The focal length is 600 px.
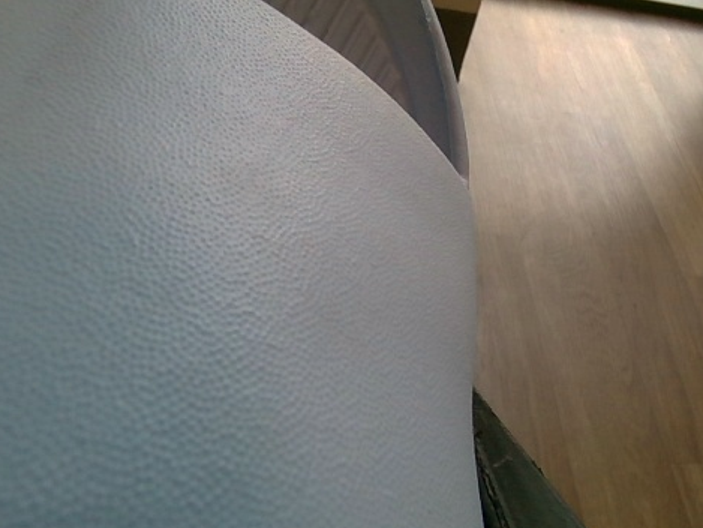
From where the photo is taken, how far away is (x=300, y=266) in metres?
0.062

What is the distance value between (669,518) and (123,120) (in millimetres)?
642

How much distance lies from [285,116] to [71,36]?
0.98 inches

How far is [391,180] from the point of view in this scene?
2.91 inches

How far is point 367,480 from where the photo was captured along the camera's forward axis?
0.199 ft

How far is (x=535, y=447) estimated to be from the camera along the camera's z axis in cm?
56.8

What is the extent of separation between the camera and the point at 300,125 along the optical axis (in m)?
0.069

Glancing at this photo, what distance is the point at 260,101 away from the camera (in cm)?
6.8

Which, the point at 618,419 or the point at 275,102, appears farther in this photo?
the point at 618,419

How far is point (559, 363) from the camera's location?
632mm

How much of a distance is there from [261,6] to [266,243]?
3.2cm

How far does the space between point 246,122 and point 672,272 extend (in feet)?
2.619

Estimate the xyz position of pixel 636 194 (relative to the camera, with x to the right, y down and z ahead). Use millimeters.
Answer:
(405, -99, 821)

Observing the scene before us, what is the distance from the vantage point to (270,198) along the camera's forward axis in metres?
0.063

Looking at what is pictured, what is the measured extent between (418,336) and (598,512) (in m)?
0.563

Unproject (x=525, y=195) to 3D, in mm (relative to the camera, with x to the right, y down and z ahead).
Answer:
(232, -91, 783)

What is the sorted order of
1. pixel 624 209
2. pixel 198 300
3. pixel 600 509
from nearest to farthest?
pixel 198 300 → pixel 600 509 → pixel 624 209

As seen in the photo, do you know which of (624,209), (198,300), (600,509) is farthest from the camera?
(624,209)

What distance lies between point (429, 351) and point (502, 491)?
1.8cm

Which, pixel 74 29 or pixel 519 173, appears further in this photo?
pixel 519 173

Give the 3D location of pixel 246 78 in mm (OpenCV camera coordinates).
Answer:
(-12, -21, 68)

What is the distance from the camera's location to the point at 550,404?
23.66 inches

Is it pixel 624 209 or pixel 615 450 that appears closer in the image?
pixel 615 450
